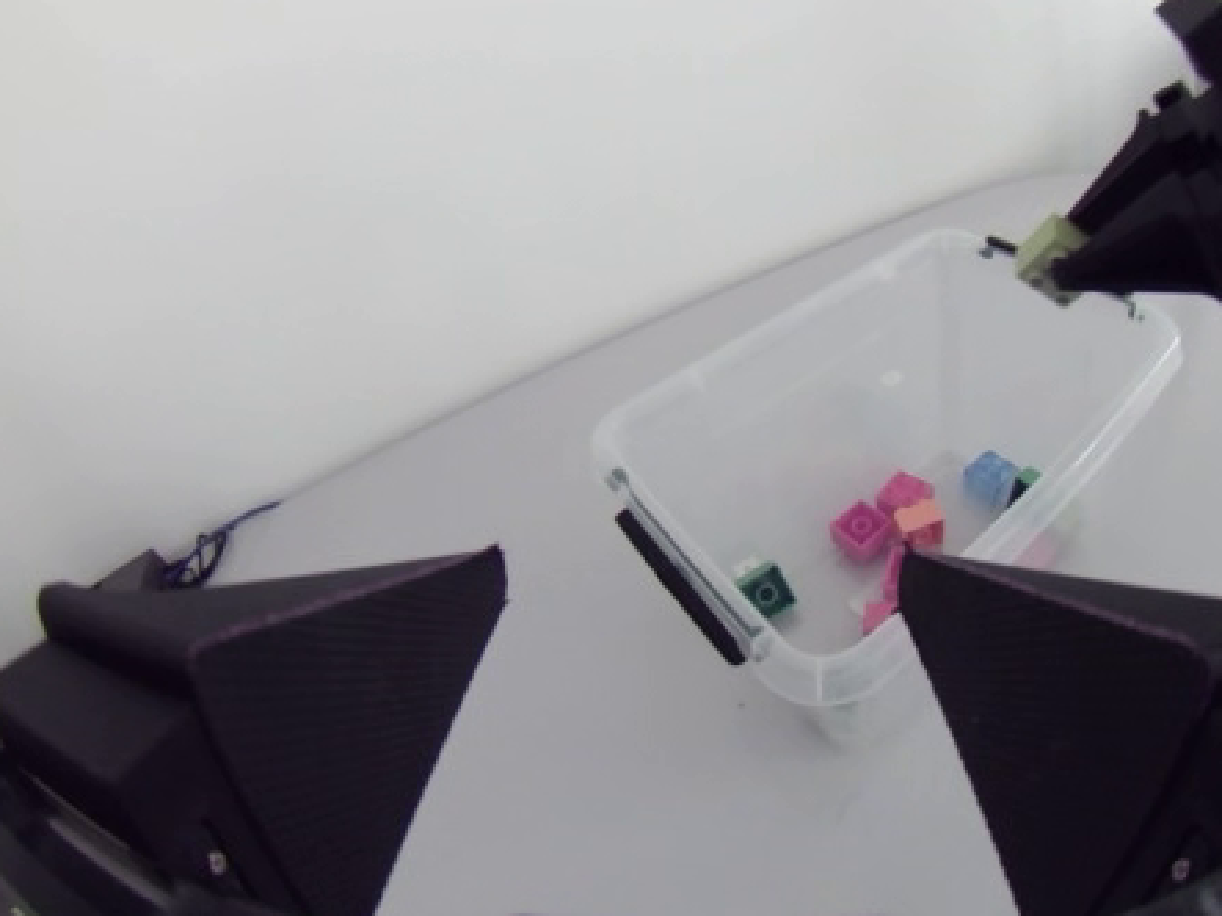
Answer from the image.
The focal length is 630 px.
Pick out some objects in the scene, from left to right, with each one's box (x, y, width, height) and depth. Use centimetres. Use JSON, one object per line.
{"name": "clear plastic container", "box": [596, 232, 585, 499], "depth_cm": 42.5}
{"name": "pink toy block", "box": [830, 502, 64, 61], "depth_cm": 41.1}
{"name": "pink toy block", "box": [877, 472, 58, 44], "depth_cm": 42.9}
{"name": "pink toy block", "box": [894, 499, 49, 47], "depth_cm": 38.8}
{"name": "blue toy block", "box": [963, 450, 58, 60], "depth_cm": 41.1}

